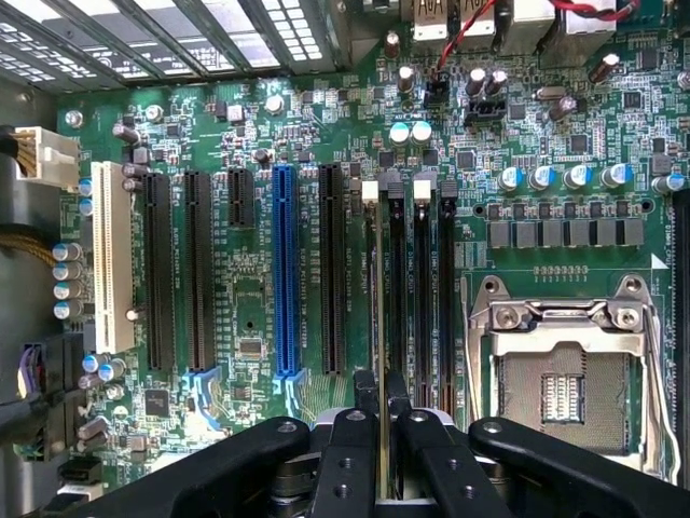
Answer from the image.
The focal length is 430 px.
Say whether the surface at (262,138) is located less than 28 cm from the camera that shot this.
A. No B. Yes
B.
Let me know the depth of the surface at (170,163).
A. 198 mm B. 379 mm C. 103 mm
A.
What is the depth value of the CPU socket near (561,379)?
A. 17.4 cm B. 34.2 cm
A.
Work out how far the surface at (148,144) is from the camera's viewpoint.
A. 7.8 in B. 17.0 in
A.
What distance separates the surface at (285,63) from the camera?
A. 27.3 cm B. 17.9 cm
B.
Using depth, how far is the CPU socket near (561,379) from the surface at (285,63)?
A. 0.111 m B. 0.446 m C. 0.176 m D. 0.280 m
C.
